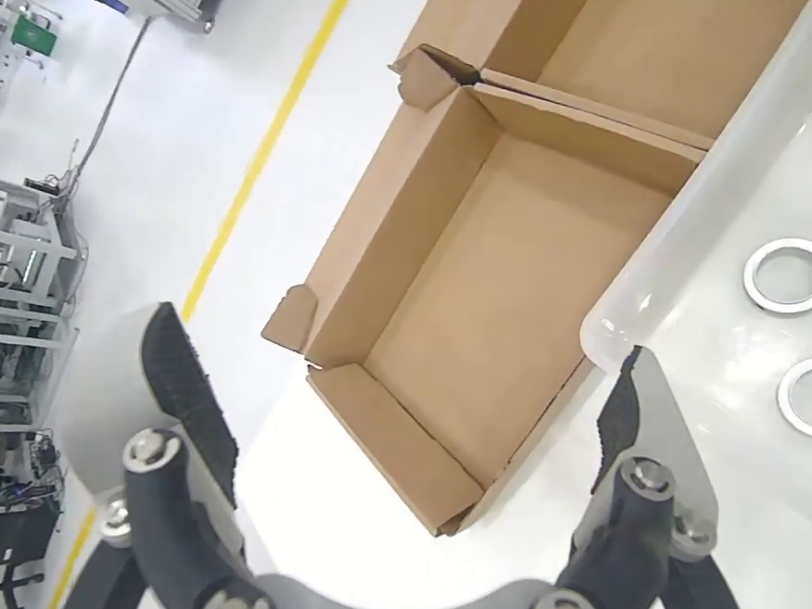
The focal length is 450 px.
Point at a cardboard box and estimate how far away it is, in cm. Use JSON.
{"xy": [494, 210], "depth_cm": 42.6}
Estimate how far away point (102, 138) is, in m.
3.35
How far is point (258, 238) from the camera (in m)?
1.91
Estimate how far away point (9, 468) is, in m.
3.53
